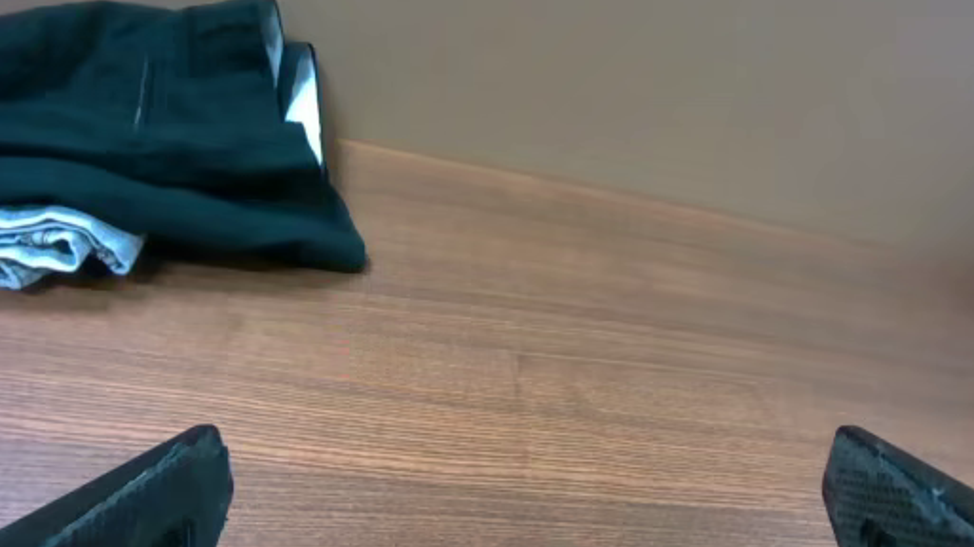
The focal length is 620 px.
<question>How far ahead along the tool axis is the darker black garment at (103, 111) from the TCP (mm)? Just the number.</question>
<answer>336</answer>
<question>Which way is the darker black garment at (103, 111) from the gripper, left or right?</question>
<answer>left</answer>
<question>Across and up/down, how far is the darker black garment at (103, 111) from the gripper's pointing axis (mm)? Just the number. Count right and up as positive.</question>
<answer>(-290, -31)</answer>
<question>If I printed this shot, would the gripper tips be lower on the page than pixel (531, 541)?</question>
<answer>no</answer>
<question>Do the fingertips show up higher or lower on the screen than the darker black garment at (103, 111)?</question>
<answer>lower</answer>
